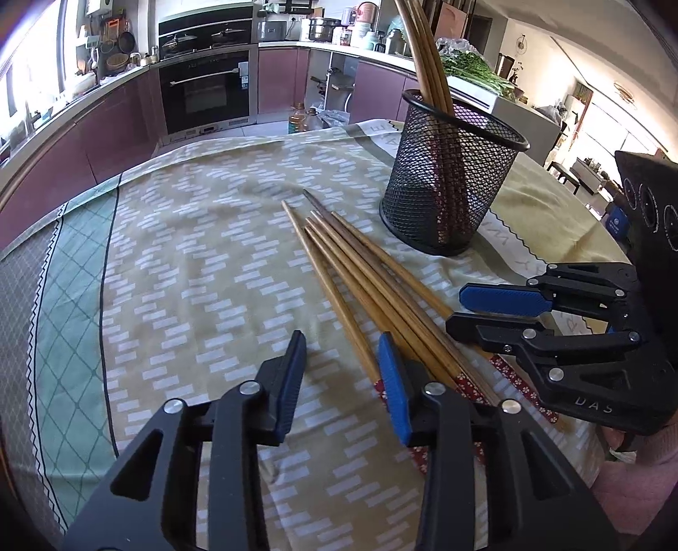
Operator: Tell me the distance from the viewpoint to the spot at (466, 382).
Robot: 11.8 centimeters.
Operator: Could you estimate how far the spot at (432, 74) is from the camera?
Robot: 14.1 centimeters.
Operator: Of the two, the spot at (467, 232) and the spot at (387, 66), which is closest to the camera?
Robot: The spot at (467, 232).
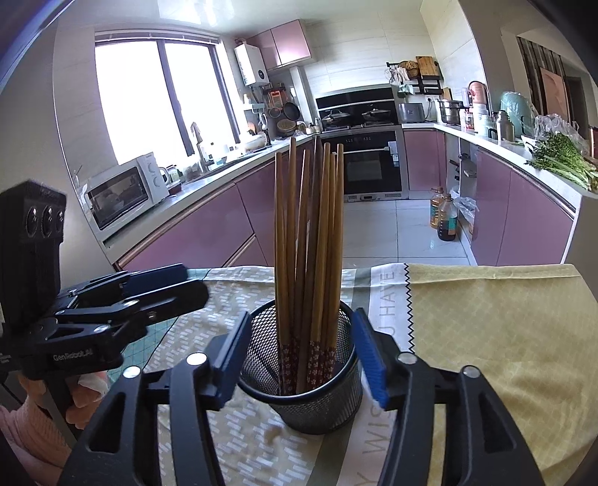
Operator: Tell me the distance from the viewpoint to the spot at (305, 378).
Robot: 15.5 centimeters.
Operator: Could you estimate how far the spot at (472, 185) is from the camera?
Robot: 115.5 centimeters.
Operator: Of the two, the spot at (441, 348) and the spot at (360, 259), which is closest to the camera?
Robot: The spot at (441, 348).
